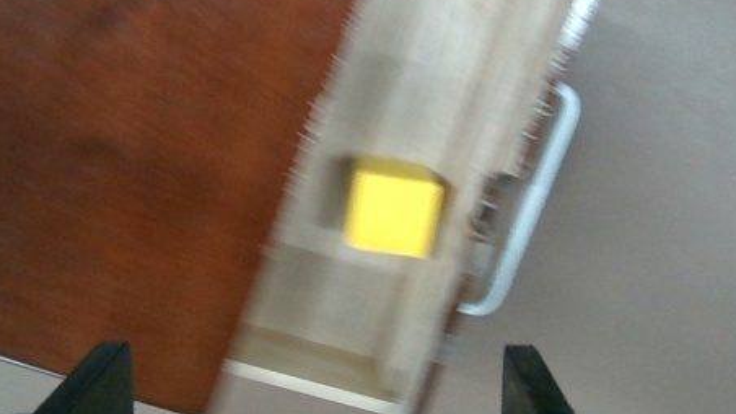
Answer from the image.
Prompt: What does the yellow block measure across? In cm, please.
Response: 5.7 centimeters

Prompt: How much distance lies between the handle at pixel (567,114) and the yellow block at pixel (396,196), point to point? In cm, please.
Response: 13.0 centimeters

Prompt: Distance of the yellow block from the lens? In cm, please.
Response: 39.0 centimeters

